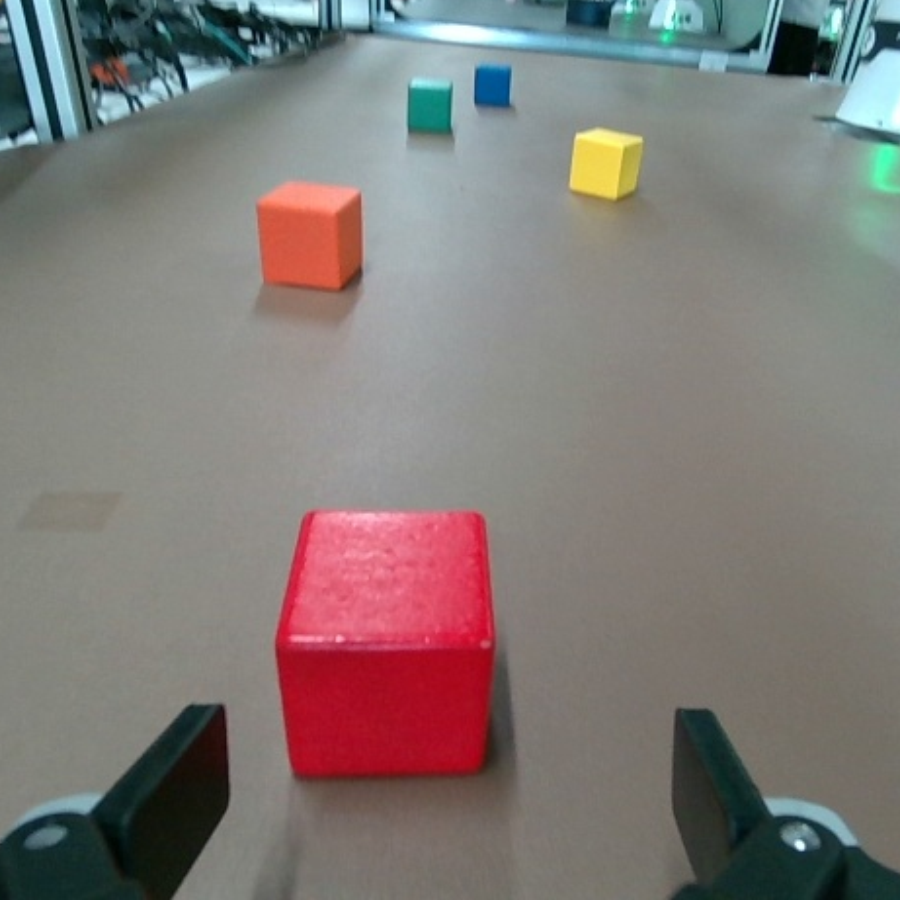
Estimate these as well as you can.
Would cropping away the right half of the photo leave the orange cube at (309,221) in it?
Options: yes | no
yes
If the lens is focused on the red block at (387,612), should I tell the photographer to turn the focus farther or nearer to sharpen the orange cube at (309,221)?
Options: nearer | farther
farther
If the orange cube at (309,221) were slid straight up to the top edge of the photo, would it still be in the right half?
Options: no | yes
no
